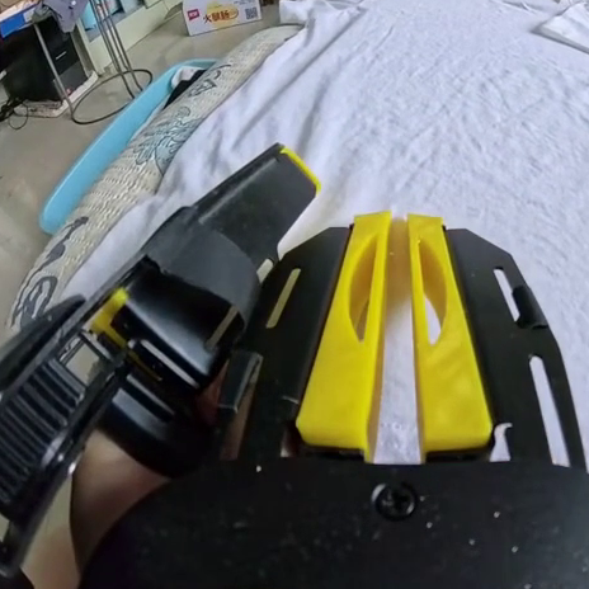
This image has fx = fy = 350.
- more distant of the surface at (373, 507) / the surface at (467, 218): the surface at (467, 218)
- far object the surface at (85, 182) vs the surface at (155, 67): the surface at (155, 67)
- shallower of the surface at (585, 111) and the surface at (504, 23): the surface at (585, 111)
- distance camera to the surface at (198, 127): 26.5 cm
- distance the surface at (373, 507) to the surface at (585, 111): 32.0 cm
